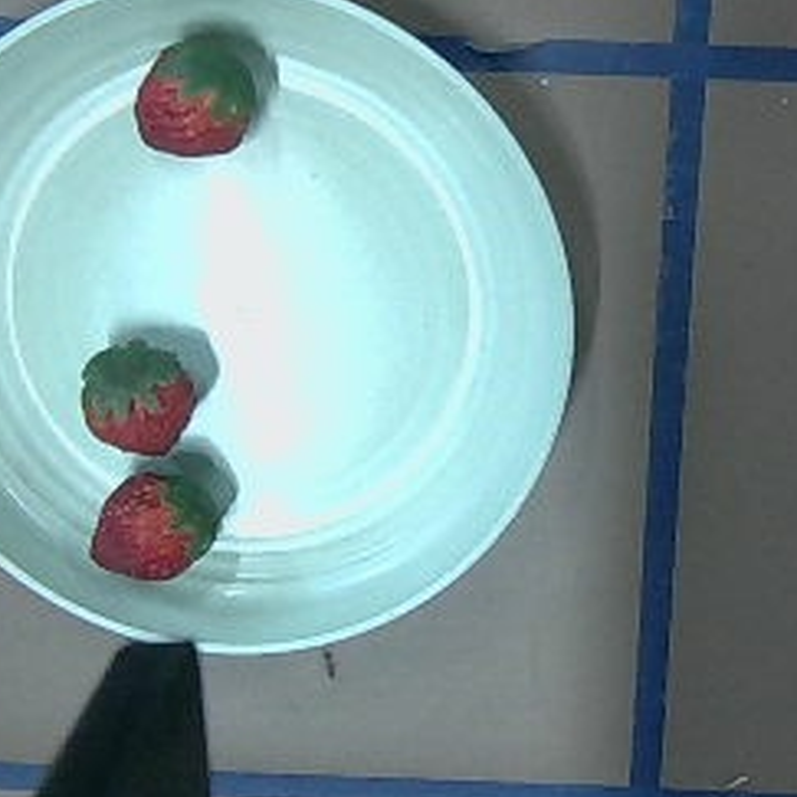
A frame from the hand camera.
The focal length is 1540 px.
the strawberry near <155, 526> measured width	3 centimeters
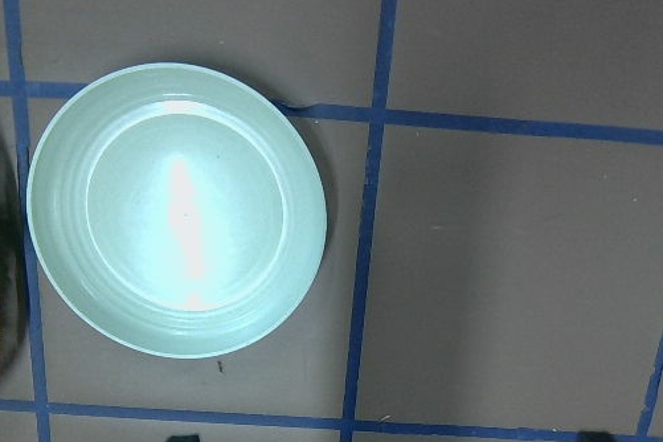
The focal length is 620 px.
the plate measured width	20 centimeters
